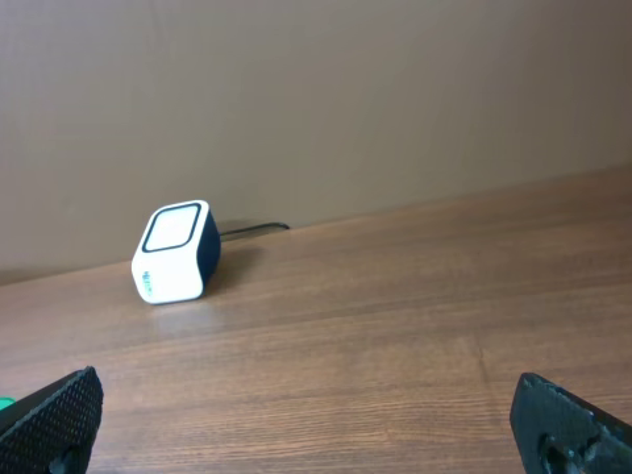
Operator: Please say if the white barcode scanner is on the left or right of the tool.
1) left
2) right
Robot: 1
Operator: How far ahead of the fingertips, along the approach axis, is the white barcode scanner?
1) 38 cm
2) 20 cm
3) 11 cm
Robot: 1
